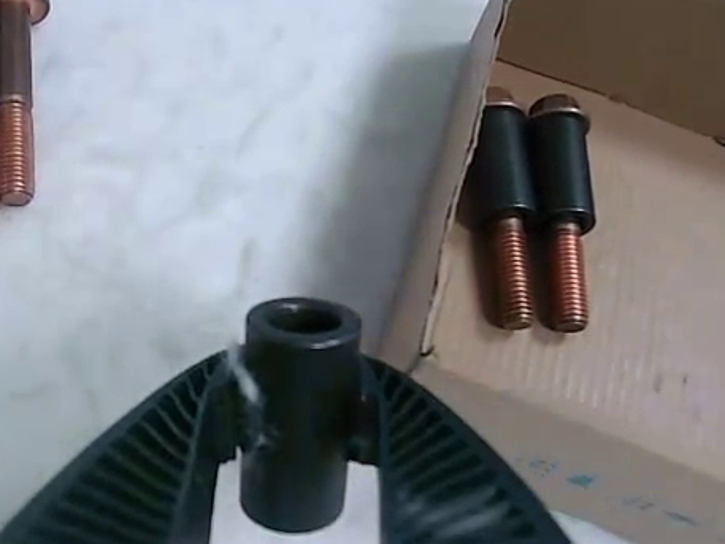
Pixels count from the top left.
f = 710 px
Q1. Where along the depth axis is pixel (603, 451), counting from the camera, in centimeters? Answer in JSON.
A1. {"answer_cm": 15.8}

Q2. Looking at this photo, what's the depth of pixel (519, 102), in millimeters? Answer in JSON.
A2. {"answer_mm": 250}

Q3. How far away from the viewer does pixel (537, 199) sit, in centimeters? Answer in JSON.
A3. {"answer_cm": 21.7}

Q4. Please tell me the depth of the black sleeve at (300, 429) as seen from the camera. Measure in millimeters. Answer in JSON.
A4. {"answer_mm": 119}

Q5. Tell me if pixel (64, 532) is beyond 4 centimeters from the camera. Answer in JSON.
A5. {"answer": true}

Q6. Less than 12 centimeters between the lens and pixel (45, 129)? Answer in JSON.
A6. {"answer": false}

